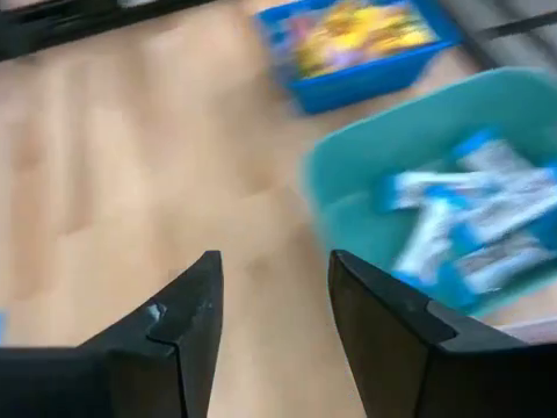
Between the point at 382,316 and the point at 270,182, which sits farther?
the point at 270,182

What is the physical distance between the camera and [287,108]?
0.386 m

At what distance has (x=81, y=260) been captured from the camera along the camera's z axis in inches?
12.27

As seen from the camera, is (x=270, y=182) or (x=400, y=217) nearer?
(x=400, y=217)

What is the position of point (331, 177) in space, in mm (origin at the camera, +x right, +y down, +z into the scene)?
(40, -25, 295)

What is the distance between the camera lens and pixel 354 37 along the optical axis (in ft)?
1.137

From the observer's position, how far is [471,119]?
1.044ft

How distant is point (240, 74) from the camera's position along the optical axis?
0.412 m

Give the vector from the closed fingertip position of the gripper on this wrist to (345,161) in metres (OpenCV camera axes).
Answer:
(0.048, -0.054, 0.181)

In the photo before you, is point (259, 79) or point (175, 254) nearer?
point (175, 254)

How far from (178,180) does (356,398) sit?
0.756 ft

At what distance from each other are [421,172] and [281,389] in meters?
0.208

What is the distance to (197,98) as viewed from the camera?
398mm

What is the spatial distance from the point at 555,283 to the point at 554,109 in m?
0.127

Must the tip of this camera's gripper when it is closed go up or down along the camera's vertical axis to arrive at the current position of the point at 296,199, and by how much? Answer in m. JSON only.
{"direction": "up", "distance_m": 0.027}

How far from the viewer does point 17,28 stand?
0.437m

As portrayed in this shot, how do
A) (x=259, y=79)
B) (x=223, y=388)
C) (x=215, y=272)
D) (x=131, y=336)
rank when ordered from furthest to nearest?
(x=259, y=79), (x=223, y=388), (x=215, y=272), (x=131, y=336)

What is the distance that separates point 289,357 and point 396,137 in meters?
0.182

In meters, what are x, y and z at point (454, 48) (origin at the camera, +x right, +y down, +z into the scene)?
(0.187, -0.172, 0.416)

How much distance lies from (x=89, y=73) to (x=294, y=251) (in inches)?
12.78

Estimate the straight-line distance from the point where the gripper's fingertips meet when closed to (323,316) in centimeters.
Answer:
18.8

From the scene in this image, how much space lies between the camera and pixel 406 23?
36.3 centimetres

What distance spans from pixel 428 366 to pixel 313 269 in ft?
0.788

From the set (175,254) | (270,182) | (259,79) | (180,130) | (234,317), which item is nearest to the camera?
(234,317)

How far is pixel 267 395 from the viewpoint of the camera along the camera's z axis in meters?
0.260

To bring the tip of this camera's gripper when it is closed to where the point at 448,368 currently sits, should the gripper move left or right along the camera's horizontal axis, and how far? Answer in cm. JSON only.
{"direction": "right", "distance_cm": 2.3}

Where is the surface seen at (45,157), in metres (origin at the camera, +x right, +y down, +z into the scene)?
(-0.238, -0.053, 0.368)
